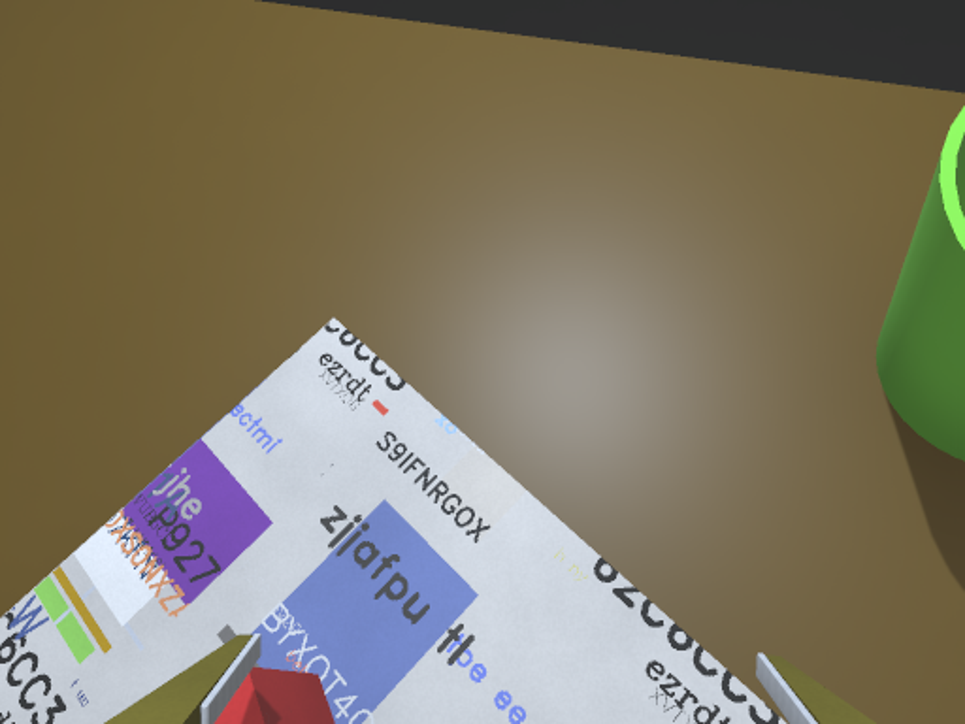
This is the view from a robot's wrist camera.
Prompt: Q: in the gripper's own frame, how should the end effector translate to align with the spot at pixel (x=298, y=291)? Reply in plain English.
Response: The offset is 0.078 metres left and 0.069 metres up.

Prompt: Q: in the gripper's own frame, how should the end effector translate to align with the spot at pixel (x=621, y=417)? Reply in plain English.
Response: The offset is 0.038 metres right and 0.028 metres up.

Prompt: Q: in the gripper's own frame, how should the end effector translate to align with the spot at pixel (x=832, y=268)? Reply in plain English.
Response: The offset is 0.111 metres right and 0.076 metres up.

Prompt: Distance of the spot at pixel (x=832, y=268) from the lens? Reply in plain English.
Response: I'd say 0.230 metres.

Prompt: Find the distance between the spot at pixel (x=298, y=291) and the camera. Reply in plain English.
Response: Close to 0.260 metres.

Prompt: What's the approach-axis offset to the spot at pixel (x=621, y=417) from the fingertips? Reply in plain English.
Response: 0.098 metres in the pointing direction.

